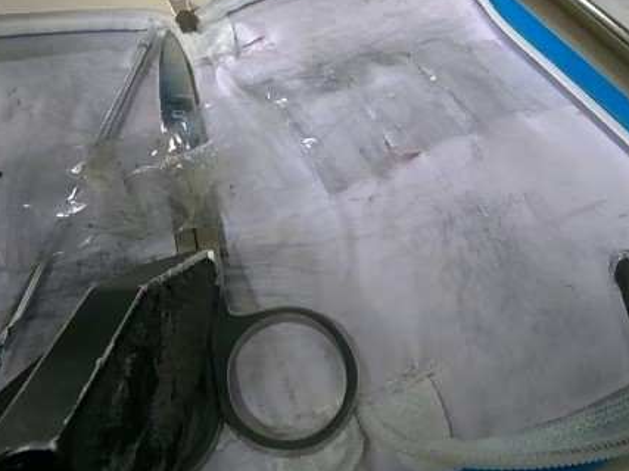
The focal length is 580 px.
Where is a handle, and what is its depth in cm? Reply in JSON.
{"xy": [233, 331], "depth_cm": 9.8}
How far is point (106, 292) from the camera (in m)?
0.075
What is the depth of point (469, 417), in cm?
9.1
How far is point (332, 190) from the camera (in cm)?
11.9
